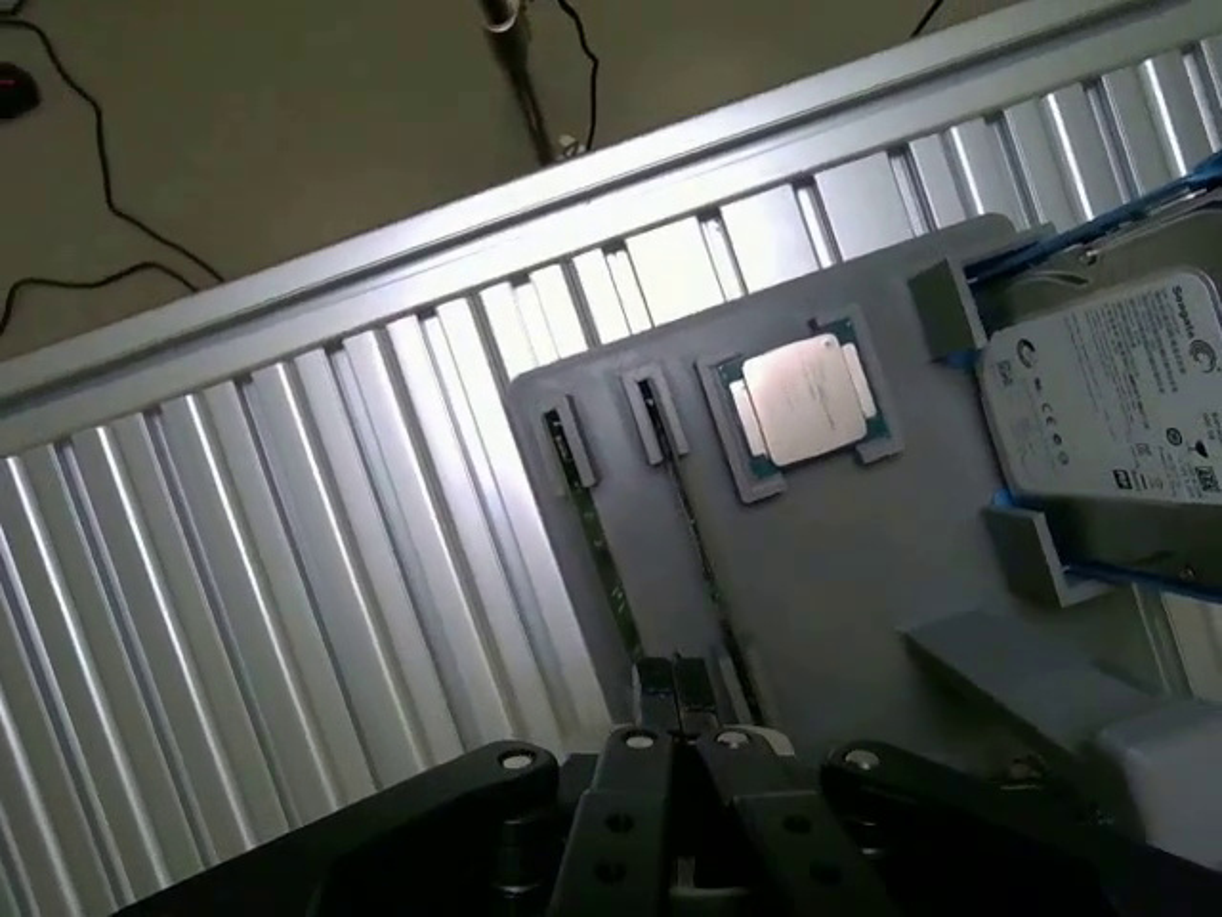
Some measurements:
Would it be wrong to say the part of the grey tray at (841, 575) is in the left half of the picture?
yes
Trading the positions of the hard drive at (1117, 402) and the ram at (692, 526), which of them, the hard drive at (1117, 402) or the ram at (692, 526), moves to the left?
the hard drive
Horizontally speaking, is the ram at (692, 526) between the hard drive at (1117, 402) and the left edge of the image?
yes
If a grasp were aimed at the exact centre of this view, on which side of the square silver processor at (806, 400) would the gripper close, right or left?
left
